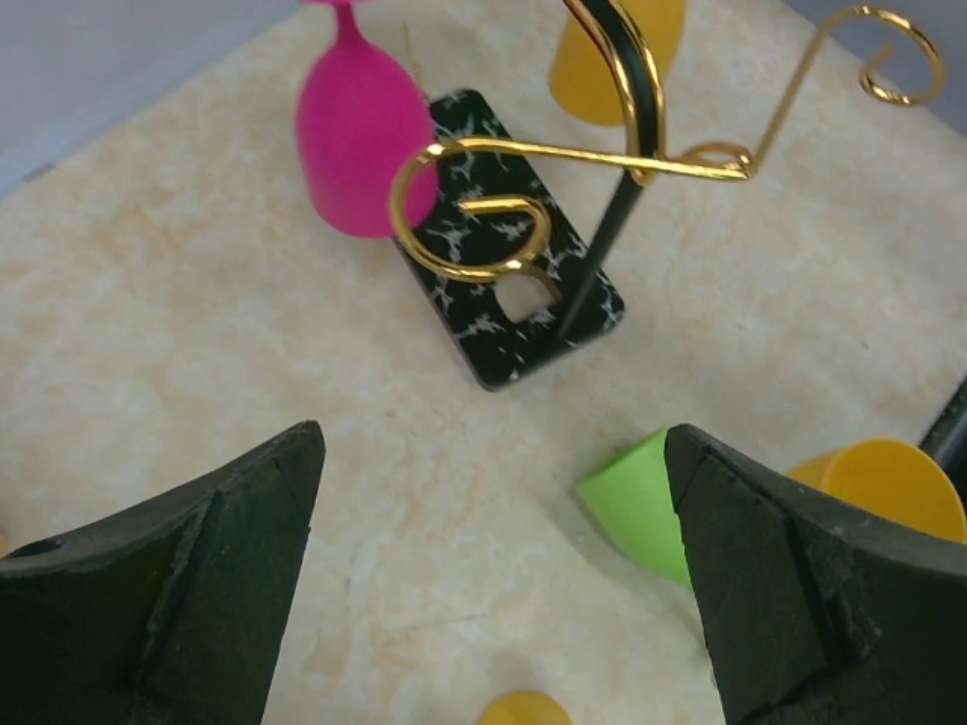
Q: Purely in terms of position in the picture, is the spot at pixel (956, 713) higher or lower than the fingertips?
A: Lower.
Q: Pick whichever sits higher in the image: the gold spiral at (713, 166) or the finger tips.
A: The gold spiral at (713, 166).
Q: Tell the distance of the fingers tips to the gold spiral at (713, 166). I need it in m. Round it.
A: ~0.14 meters.
